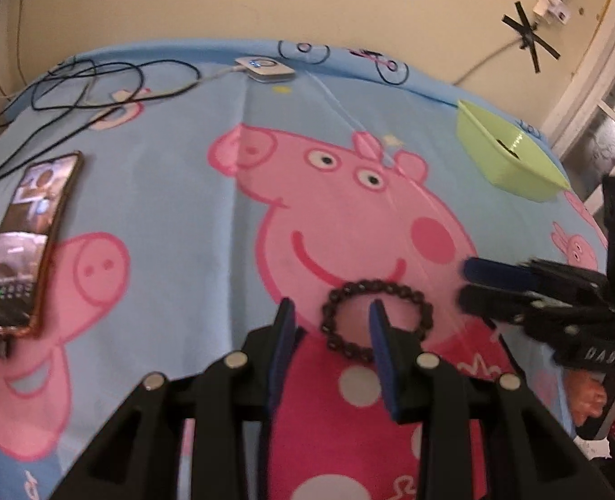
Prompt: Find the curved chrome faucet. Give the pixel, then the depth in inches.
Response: I don't see the curved chrome faucet anywhere in the frame.

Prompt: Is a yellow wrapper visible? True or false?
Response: False

Prompt: How far is the point at (376, 77) away from the point at (518, 347)?
Response: 17.2 inches

Prompt: Which is the more faraway one, the light green bowl or the point at (323, 336)?
Response: The light green bowl

Prompt: Where in the image do you see the blue cartoon-pig blanket, and how far from the camera (in inches)?
Response: (183, 193), 7.2 inches

